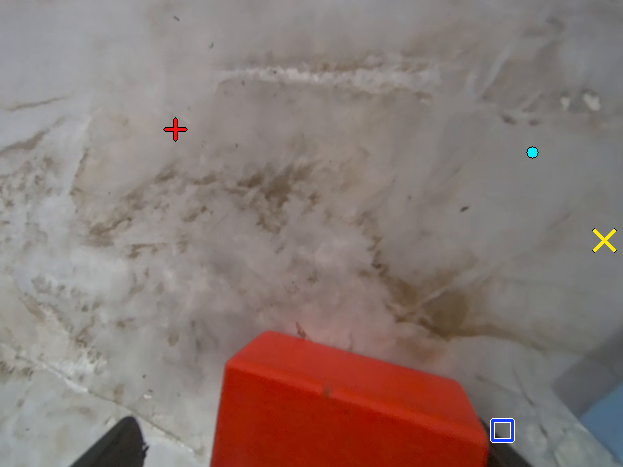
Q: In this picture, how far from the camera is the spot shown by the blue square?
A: 9.6 cm.
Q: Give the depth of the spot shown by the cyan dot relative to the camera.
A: 9.5 cm.
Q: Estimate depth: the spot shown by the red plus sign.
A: 11.7 cm.
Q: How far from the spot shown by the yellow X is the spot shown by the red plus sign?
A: 13.0 cm.
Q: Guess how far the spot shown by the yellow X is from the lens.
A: 9.1 cm.
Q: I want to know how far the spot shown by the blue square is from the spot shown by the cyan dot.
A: 7.2 cm.
